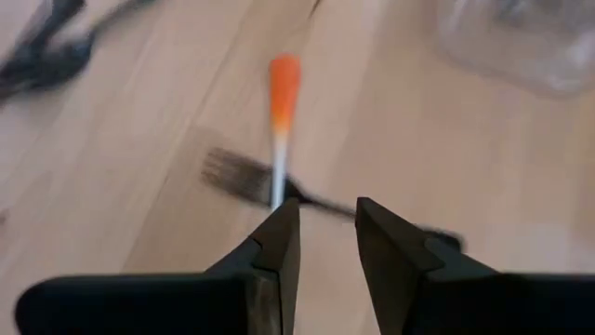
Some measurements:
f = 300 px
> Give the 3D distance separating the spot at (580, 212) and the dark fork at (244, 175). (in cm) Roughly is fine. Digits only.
25
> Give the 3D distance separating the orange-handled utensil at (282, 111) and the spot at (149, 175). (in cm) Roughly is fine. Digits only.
9
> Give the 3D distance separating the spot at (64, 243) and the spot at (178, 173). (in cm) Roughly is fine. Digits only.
7
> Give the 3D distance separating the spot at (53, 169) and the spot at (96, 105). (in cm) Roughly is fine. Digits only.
4
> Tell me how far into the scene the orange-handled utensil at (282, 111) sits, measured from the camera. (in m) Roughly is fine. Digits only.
0.20
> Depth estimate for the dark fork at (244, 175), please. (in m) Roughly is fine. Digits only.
0.18
